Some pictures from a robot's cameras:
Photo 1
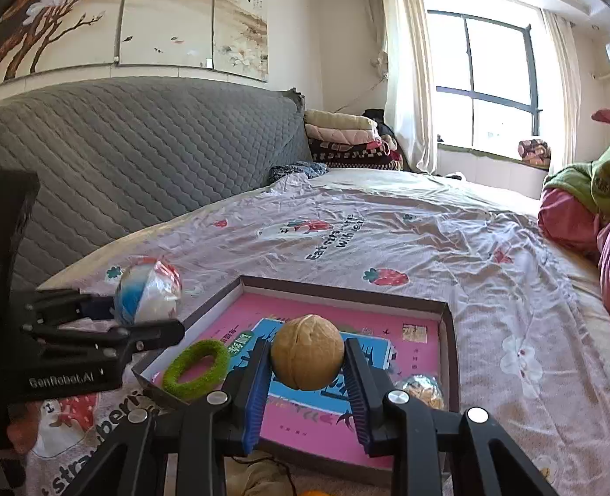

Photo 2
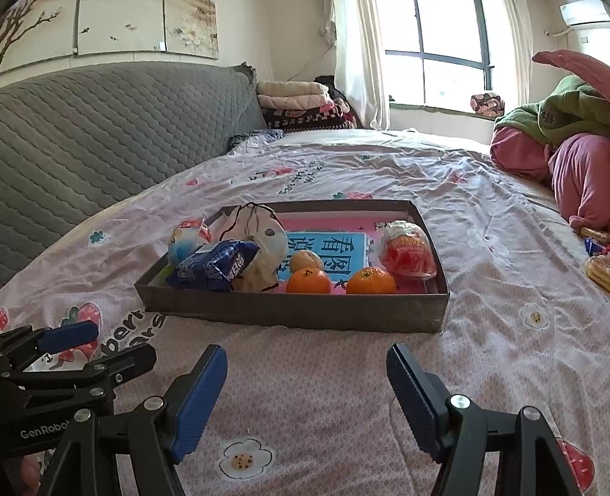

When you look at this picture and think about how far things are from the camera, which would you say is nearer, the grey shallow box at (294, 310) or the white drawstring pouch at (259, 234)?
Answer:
grey shallow box
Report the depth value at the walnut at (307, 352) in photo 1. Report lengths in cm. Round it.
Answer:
10
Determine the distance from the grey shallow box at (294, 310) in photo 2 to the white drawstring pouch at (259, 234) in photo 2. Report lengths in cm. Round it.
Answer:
9
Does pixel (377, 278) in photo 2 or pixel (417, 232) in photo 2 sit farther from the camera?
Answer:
pixel (417, 232) in photo 2
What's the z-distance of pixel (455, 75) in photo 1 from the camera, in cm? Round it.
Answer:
243
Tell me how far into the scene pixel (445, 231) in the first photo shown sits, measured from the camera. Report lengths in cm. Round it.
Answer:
58
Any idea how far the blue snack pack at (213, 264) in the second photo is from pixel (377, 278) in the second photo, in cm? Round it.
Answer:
13
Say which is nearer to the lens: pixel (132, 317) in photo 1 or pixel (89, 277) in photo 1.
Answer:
pixel (132, 317) in photo 1
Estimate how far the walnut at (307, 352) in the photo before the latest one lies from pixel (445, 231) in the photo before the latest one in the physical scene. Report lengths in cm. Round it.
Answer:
59
